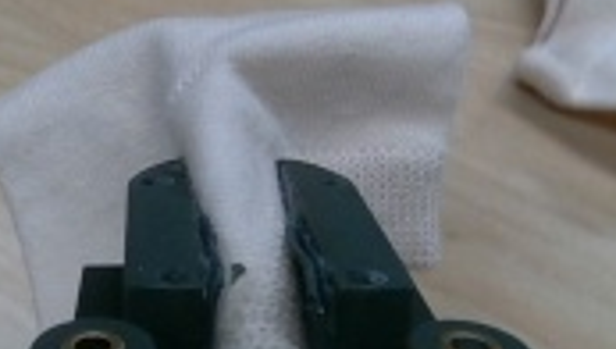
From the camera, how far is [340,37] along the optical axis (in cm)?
11.2

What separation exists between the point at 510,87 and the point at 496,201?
4.2 centimetres

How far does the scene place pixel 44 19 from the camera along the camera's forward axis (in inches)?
9.30

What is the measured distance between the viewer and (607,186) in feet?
0.694

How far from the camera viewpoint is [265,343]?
0.083 meters

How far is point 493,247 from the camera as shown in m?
0.196

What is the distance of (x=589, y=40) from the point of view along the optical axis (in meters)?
0.230

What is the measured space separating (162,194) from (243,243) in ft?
0.040

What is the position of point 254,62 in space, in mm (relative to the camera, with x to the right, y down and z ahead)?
(-8, -16, 113)

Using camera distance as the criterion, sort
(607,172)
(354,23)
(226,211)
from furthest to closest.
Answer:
(607,172) → (354,23) → (226,211)

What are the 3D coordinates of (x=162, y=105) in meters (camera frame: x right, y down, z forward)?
(-0.023, -0.011, 0.118)

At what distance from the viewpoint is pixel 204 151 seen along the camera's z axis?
10.0 cm

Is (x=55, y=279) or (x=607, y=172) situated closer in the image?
(x=55, y=279)

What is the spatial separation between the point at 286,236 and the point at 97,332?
2.9 cm

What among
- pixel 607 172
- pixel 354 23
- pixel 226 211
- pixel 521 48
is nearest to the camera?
pixel 226 211

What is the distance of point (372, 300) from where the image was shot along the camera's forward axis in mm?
77

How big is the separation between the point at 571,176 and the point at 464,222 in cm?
3.3

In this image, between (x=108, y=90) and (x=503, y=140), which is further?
(x=503, y=140)

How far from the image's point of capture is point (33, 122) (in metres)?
0.127

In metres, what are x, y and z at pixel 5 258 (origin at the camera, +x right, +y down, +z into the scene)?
(-0.074, 0.020, 0.180)

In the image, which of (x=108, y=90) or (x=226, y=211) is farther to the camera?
(x=108, y=90)

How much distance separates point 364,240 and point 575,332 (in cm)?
11.4
